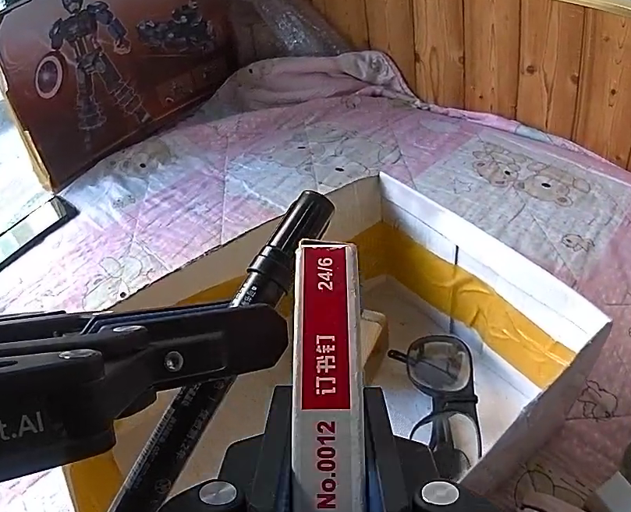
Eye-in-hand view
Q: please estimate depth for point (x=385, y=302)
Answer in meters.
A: approx. 0.434 m
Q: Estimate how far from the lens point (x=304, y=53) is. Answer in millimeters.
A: approx. 792 mm
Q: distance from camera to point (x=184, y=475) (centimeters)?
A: approx. 32.9 cm
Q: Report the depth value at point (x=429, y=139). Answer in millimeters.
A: approx. 663 mm
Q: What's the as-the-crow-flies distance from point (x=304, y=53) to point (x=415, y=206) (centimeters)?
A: approx. 54.3 cm
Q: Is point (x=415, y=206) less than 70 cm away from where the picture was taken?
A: yes
